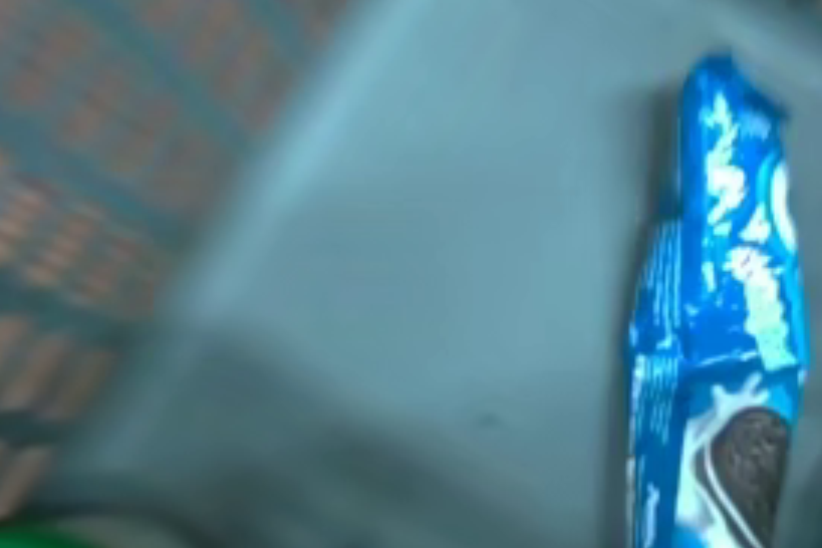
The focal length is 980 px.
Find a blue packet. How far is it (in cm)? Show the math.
Pixel: (715, 335)
Edges: (630, 367), (805, 367)
Apparent size = 805 − 630 = 175 px
Physical size ≈ 5.4 cm
Distance = focal length × physical size / apparent size = 980 × 5.4 / 175 = 30.2 cm
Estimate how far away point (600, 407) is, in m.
0.33
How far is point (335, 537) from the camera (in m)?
0.32
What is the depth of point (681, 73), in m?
0.35
